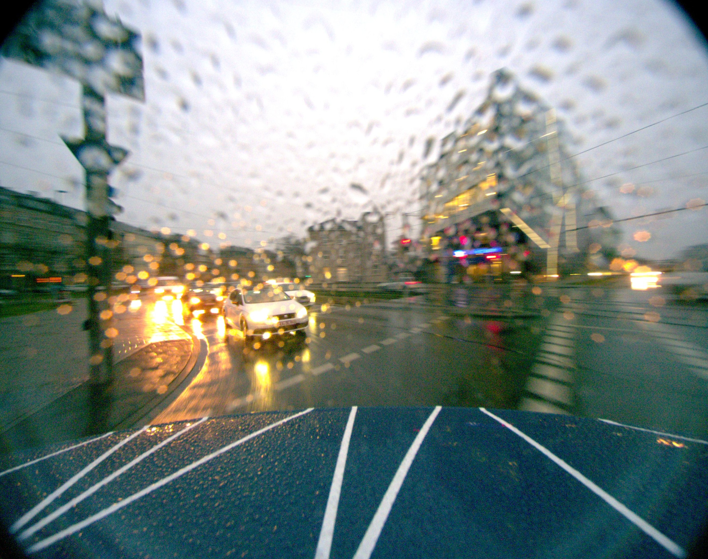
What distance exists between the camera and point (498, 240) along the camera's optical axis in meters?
35.6

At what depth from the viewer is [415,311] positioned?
10994 mm

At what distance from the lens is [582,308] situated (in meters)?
10.4

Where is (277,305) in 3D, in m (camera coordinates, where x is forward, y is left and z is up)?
(6.67, 2.09, -0.63)

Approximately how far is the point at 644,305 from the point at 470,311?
7.89 meters

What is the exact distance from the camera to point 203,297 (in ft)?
45.8

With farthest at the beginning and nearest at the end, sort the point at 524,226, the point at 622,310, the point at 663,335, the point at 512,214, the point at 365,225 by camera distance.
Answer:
the point at 365,225 > the point at 524,226 > the point at 512,214 > the point at 622,310 > the point at 663,335

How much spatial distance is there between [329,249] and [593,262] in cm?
4443

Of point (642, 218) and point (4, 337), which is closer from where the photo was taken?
point (4, 337)

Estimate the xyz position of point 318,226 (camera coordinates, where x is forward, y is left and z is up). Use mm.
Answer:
(55369, 8220, 12429)

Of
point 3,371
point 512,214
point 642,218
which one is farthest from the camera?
point 512,214

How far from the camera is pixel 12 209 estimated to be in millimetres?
43982

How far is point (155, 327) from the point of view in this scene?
9485 millimetres

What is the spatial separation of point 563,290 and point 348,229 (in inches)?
1594

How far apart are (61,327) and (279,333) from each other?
32.2ft

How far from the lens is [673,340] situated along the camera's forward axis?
539cm

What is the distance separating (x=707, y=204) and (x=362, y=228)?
45006mm

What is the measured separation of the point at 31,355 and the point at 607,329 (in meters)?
14.4

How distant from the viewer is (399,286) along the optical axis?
25.2m

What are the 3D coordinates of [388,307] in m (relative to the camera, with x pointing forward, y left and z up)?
(12.68, -1.69, -1.27)

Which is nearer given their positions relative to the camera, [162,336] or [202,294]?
[162,336]

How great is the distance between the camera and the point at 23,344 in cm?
694

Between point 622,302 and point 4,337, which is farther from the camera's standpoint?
point 622,302
